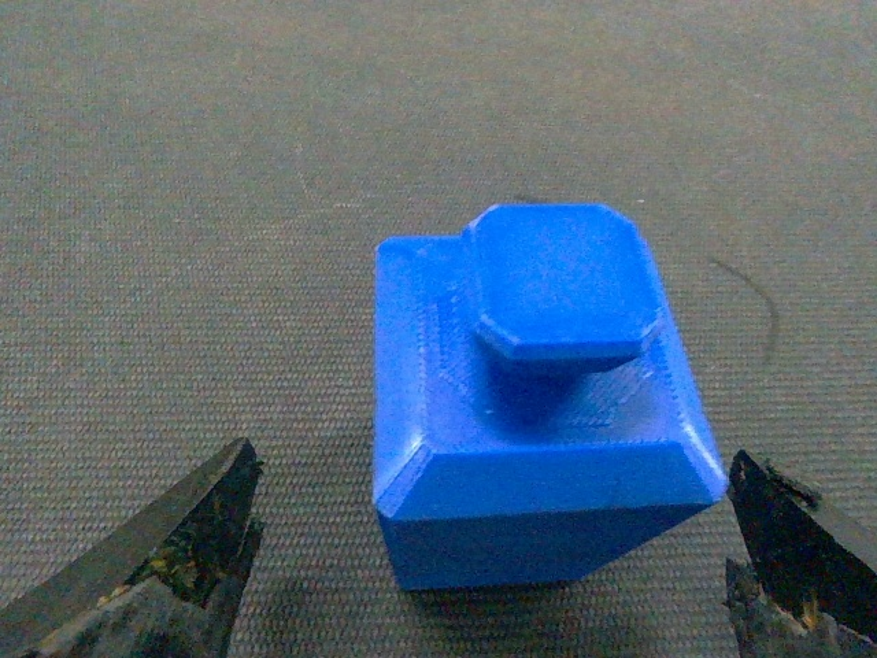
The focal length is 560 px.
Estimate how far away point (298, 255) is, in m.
0.186
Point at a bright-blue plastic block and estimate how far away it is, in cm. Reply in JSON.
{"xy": [543, 439], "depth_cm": 7.2}
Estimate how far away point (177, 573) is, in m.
0.073
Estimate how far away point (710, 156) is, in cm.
23.0
